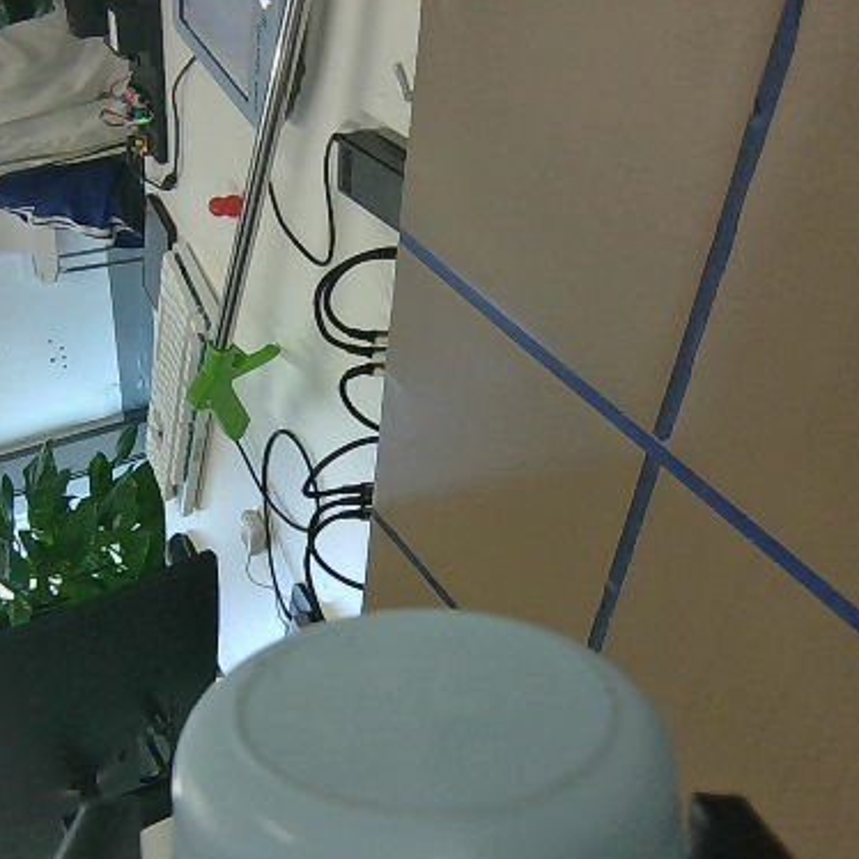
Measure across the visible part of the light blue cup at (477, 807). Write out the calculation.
Actual span ≈ 5.7 cm
Edges: (175, 807), (678, 807)
Span in pixels = 678 − 175 = 503 px
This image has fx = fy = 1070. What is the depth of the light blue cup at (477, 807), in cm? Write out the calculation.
Distance = focal length × actual span / span in pixels = 1070 × 5.7 / 503 = 12.1 cm
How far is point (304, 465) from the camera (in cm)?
111.4
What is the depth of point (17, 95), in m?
1.464
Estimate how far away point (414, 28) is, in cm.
72.7
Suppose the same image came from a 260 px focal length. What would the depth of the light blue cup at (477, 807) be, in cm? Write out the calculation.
Distance = focal length × actual span / span in pixels = 260 × 5.7 / 503 = 2.9 cm
